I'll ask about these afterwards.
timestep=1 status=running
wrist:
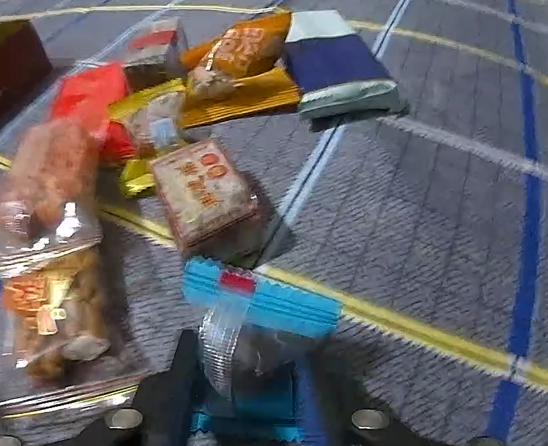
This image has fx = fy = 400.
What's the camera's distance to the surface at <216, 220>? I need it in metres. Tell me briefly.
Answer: It's roughly 0.137 m from the lens.
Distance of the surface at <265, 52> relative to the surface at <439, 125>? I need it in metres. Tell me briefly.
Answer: Straight line: 0.100 m.
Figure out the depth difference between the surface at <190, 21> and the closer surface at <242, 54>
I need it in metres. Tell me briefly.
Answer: Close to 0.107 m.
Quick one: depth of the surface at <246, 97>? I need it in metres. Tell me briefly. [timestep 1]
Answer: It's 0.206 m away.
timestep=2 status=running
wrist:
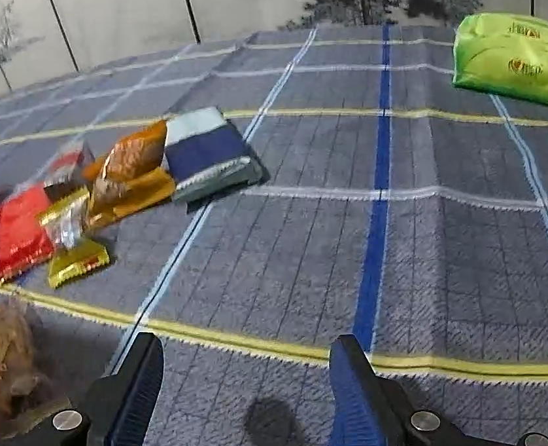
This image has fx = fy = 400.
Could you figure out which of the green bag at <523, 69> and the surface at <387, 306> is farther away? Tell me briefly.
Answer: The green bag at <523, 69> is further.
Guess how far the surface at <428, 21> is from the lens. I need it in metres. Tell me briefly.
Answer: It's 0.923 m away.
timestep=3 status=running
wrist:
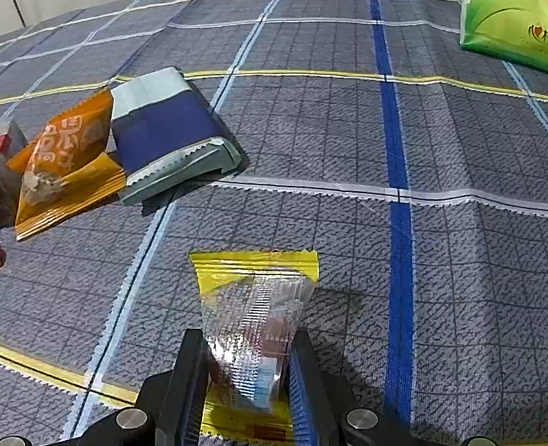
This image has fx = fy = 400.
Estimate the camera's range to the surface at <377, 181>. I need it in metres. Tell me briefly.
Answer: Close to 0.181 m.
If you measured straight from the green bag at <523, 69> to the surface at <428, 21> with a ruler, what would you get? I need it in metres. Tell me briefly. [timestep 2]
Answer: Just about 0.786 m.
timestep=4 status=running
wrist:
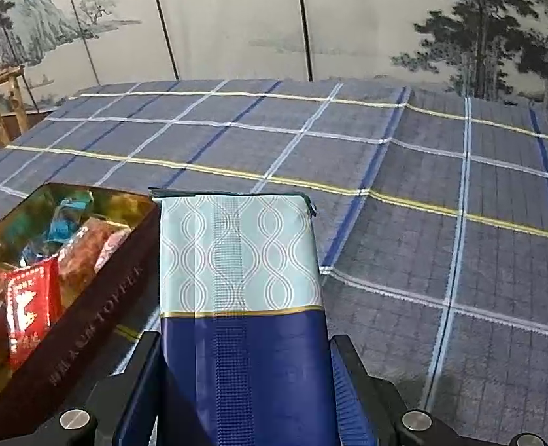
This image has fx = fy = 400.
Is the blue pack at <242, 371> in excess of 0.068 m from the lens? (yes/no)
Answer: Yes.
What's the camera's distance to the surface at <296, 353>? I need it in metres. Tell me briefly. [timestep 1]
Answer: Around 0.101 m.
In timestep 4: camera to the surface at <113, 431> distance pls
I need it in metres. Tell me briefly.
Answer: 0.070 m, roughly.
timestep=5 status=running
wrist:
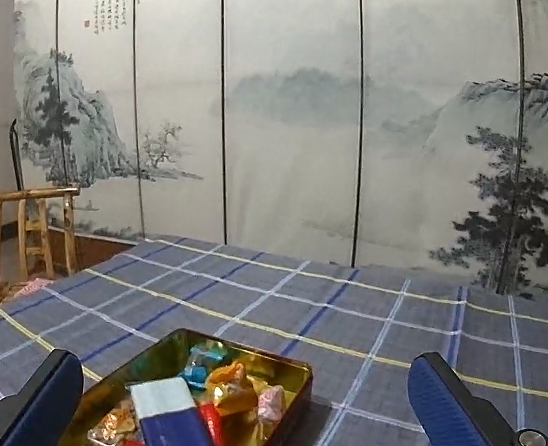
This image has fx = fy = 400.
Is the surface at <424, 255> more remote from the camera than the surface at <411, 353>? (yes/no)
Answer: Yes.
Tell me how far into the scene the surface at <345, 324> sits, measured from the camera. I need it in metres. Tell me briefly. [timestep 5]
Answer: Roughly 0.577 m.
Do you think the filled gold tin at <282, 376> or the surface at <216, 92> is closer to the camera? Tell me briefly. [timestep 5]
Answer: It's the filled gold tin at <282, 376>.
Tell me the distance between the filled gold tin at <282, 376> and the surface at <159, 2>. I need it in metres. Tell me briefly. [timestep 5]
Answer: Straight line: 1.553 m.
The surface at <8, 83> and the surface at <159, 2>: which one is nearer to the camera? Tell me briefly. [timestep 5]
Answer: the surface at <159, 2>
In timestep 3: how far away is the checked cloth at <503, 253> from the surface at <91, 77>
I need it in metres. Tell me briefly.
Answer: Close to 0.326 m.
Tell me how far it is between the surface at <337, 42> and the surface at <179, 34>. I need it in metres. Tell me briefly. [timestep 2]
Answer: approx 0.800 m
